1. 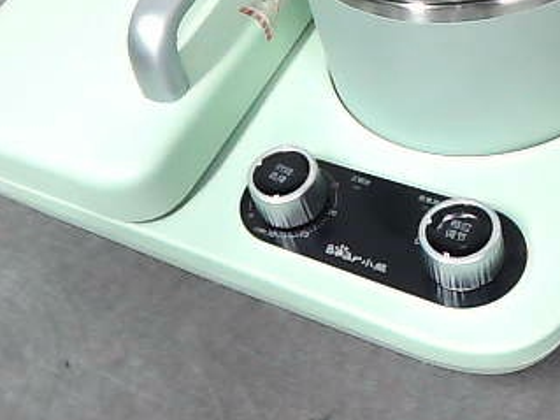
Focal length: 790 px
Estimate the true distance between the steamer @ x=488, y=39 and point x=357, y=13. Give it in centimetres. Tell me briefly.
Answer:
The actual distance between the steamer @ x=488, y=39 and point x=357, y=13 is close to 5.3cm.
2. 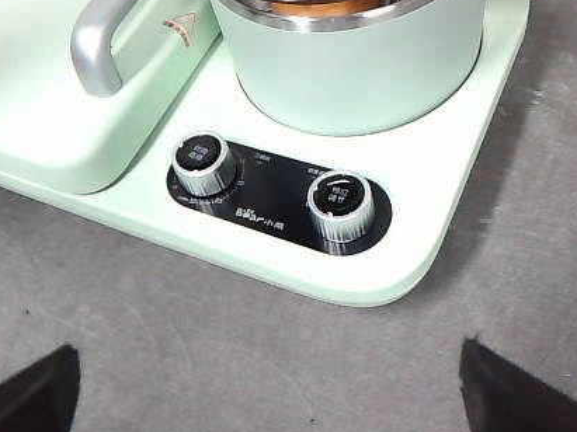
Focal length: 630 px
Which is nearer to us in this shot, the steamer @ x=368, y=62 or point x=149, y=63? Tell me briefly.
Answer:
Weighing the steamer @ x=368, y=62 against point x=149, y=63 for camera distance, the nearer is the steamer @ x=368, y=62.
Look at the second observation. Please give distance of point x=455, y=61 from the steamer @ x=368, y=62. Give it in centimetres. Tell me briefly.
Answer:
Taking depth into account, point x=455, y=61 and the steamer @ x=368, y=62 are 5.9cm apart.
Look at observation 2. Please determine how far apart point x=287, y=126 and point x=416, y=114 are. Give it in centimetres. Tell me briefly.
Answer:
The actual distance between point x=287, y=126 and point x=416, y=114 is close to 7.6cm.
